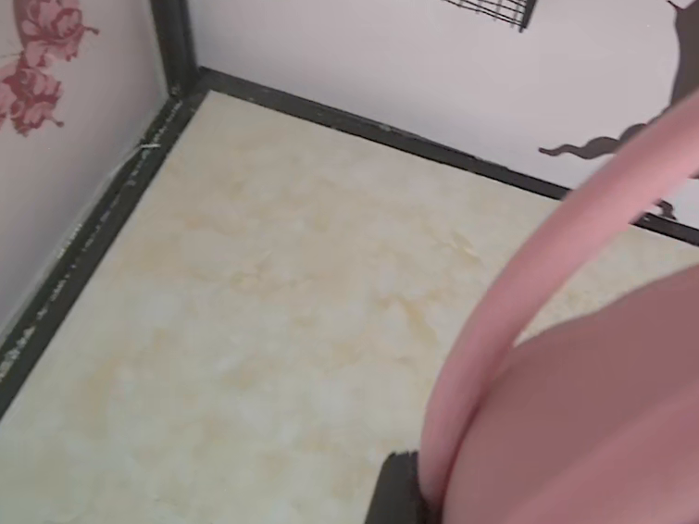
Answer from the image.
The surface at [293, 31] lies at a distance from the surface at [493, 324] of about 688 mm.
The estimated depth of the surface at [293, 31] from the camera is 705 mm.
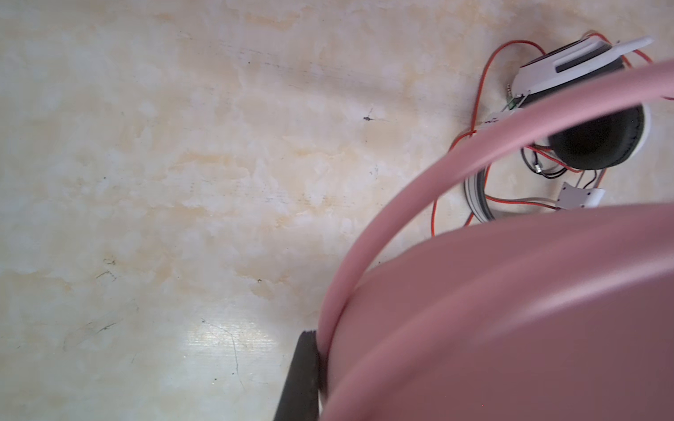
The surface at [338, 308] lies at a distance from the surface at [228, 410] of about 323 mm.
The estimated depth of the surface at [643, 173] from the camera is 483 mm.
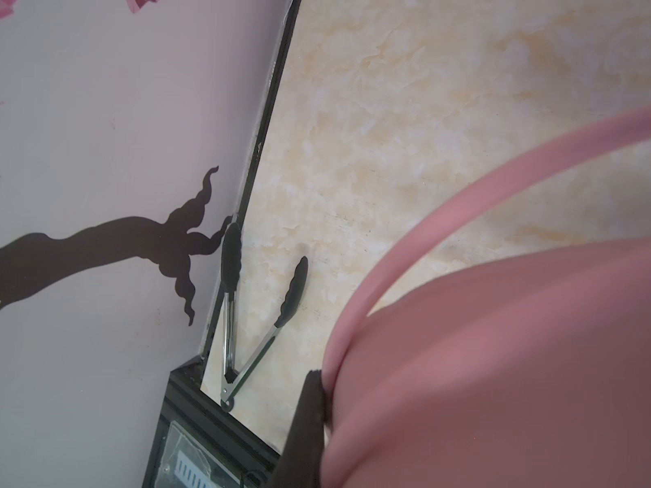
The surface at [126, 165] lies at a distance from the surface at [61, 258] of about 116 mm.
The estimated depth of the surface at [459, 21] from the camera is 296 mm.
